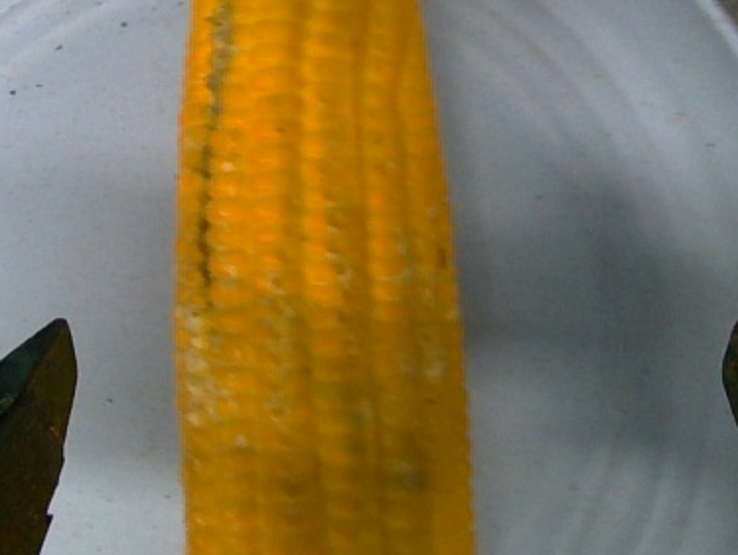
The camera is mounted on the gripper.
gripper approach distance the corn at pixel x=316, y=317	1.5 centimetres.
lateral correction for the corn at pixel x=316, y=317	0.8 centimetres to the left.
